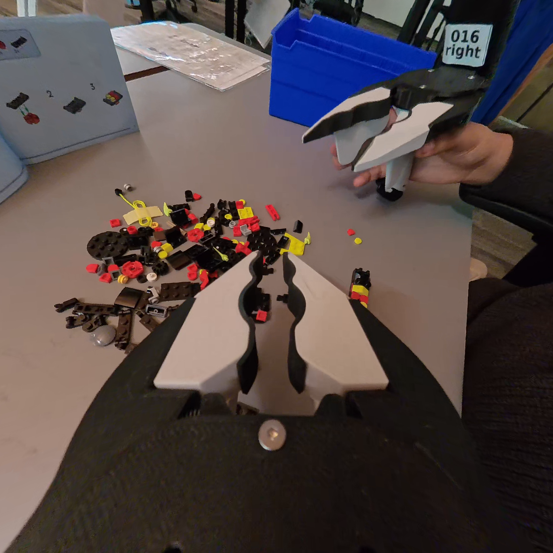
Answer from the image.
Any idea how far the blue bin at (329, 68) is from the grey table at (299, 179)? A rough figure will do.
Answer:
166 mm.
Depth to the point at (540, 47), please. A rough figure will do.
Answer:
1305 mm.
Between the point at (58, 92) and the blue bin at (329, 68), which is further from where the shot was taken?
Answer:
The blue bin at (329, 68).
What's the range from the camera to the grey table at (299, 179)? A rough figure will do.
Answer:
323 mm.
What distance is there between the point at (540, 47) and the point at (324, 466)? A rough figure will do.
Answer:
2347 mm.
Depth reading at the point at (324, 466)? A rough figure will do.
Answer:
45 mm.
